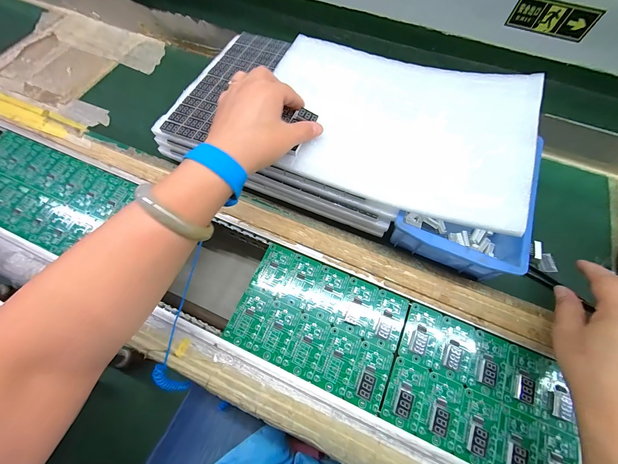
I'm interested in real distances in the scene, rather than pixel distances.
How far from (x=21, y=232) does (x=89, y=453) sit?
796 millimetres

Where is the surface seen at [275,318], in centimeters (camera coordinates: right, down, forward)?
(-3.9, 10.0, 31.4)

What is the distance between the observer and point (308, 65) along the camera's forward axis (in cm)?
35.8

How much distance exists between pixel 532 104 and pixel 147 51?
0.625 m

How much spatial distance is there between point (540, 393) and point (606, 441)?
3.70 inches

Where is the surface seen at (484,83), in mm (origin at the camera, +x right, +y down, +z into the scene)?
(213, -180, 328)

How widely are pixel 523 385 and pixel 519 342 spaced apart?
4.3cm

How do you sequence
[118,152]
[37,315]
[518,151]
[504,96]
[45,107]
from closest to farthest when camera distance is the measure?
[37,315]
[518,151]
[504,96]
[118,152]
[45,107]

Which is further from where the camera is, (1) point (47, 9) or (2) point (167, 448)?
(1) point (47, 9)

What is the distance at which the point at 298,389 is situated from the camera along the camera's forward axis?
27.7cm

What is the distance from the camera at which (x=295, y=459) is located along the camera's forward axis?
45.4 cm

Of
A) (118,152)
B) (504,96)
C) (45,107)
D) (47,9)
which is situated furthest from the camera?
(47,9)

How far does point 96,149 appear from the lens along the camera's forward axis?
40.4 centimetres

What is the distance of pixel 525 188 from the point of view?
255 millimetres

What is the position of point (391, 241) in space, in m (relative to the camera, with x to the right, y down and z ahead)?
(0.101, 0.012, 0.331)

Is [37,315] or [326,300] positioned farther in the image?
[326,300]

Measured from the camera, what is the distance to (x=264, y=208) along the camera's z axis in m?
0.355

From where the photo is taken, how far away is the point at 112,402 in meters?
0.835

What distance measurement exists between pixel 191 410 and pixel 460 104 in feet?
1.920

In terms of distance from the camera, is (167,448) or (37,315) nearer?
(37,315)

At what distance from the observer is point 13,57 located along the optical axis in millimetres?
504

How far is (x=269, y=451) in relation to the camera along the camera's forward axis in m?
0.428

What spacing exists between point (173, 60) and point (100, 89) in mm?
134
